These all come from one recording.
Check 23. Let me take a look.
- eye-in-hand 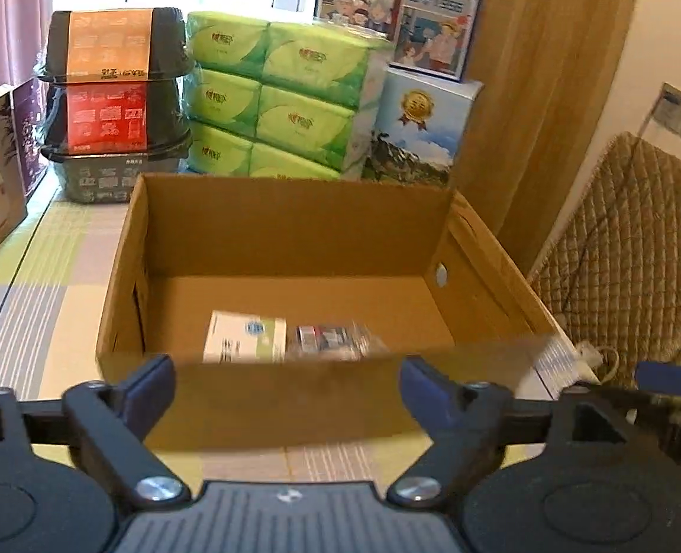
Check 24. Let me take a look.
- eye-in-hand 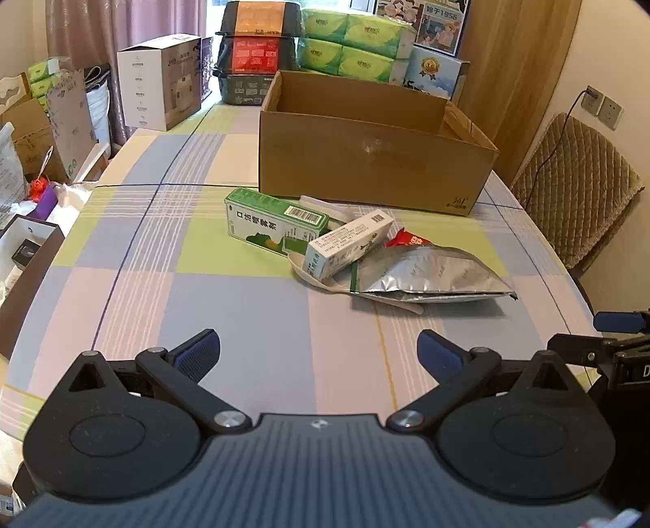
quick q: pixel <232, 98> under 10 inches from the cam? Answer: no
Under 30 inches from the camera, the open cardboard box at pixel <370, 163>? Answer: yes
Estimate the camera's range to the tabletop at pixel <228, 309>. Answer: ~11.5 inches
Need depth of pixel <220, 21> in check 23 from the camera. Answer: ~19.1 inches
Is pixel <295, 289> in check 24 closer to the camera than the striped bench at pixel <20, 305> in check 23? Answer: yes
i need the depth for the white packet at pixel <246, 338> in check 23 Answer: ~15.5 inches
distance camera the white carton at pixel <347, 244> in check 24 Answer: ~12.1 inches
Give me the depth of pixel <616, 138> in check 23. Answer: ~31.8 inches
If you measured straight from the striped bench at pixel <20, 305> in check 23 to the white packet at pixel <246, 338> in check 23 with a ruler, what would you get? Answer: ~9.9 inches
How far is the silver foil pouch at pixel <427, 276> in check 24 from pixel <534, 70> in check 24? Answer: ~38.8 inches
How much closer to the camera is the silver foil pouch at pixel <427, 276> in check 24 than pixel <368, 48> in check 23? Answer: 5.8 inches
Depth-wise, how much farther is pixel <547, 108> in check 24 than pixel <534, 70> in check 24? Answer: ~4.3 inches
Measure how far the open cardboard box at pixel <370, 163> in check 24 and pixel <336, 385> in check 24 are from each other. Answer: ~10.9 inches
